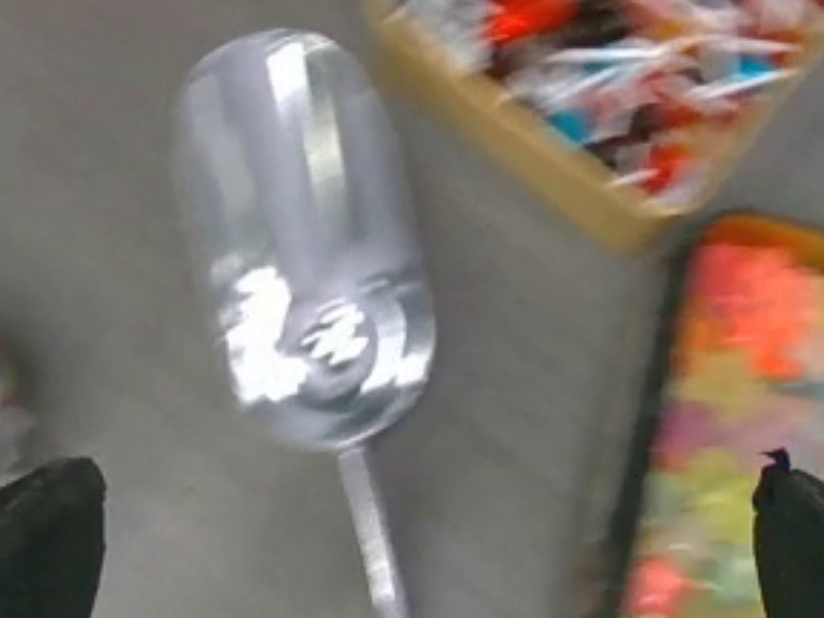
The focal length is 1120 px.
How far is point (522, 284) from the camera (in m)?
0.360
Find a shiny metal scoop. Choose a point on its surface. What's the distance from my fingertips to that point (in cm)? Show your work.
Where the fingertips would meet: pixel (423, 495), depth ≈ 14.9 cm
Shiny metal scoop: pixel (290, 167), depth ≈ 30.7 cm
Ahead = object depth - fingertip depth = 30.7 - 14.9 = 15.8 cm
Right of the fingertips ≈ -3.9 cm
Down from the fingertips ≈ -7.1 cm
Distance = √(ahead² + right² + down²) = √(15.8² + (-3.9)² + (-7.1)²) = 17.8 cm
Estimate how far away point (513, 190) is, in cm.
36.5
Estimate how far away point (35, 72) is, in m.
0.357
